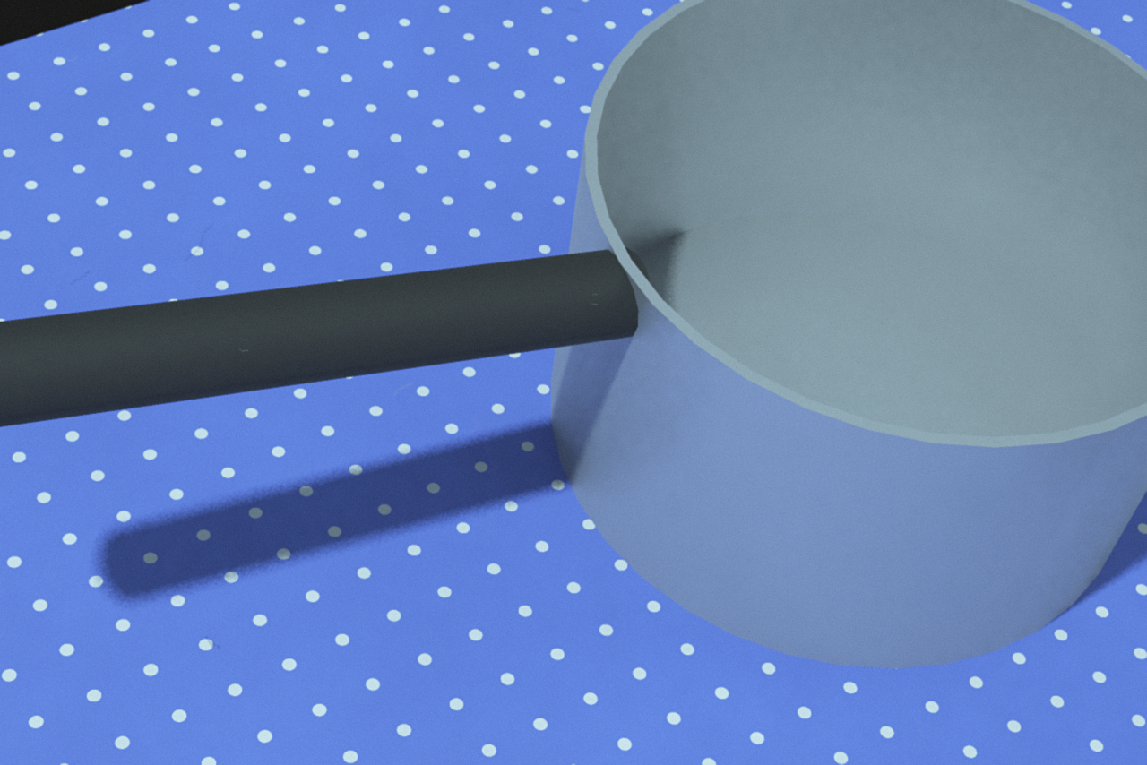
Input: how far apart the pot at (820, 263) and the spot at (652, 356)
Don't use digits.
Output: Fifteen centimetres
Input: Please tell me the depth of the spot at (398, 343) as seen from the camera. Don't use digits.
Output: Forty-nine centimetres
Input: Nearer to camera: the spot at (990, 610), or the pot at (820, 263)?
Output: The spot at (990, 610)
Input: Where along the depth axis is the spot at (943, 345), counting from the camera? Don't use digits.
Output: Sixty-four centimetres
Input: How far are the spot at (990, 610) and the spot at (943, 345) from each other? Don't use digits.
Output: Eleven centimetres
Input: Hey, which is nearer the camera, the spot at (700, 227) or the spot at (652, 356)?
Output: The spot at (652, 356)
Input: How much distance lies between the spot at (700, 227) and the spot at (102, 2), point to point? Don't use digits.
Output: Fifty-two centimetres
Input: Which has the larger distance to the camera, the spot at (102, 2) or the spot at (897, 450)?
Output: The spot at (102, 2)
